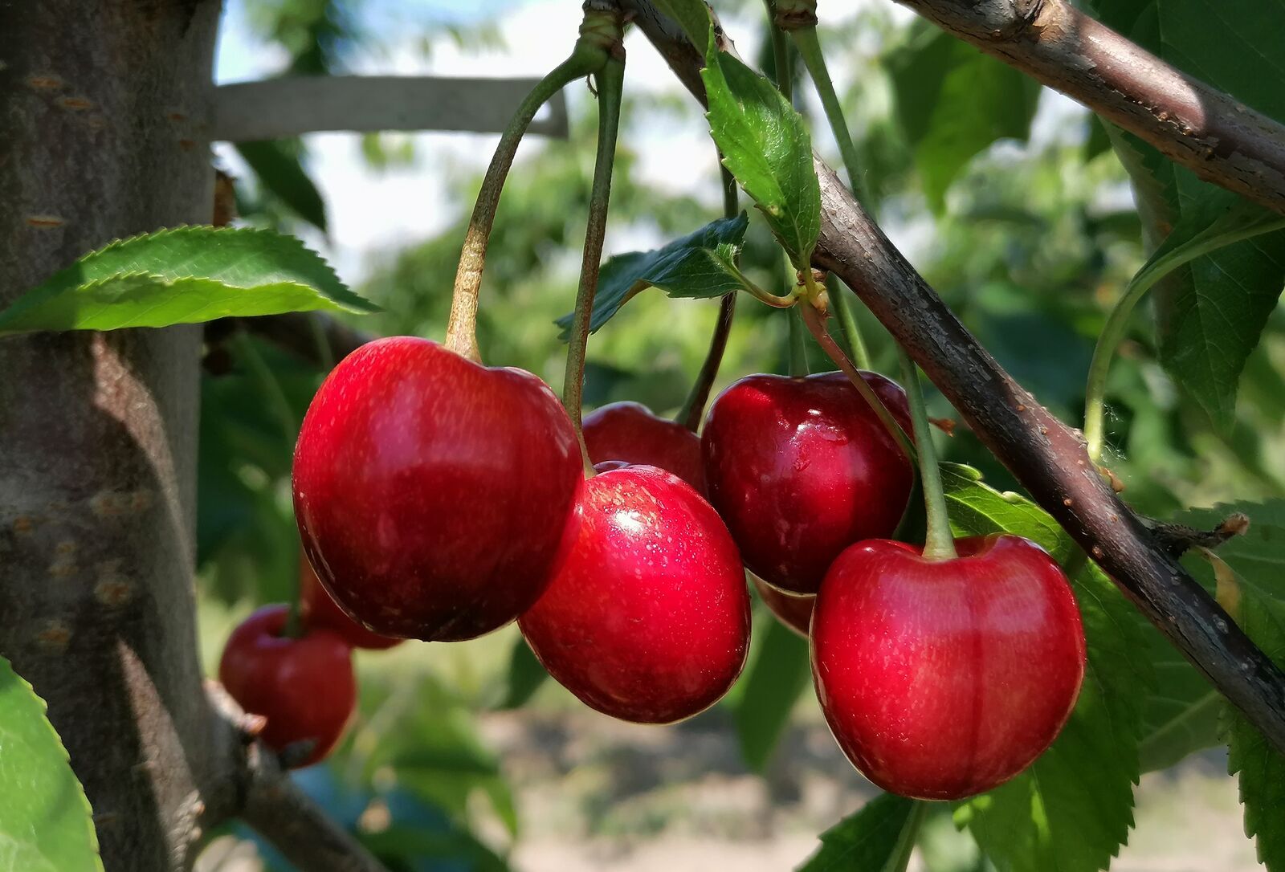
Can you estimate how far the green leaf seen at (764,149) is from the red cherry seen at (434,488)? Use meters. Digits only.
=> 0.040
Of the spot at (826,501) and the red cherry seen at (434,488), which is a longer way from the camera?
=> spot at (826,501)
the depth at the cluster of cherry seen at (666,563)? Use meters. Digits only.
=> 0.154
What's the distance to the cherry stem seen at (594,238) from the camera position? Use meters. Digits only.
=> 0.155
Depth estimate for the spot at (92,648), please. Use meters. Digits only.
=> 0.176
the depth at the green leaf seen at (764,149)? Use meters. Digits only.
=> 0.148
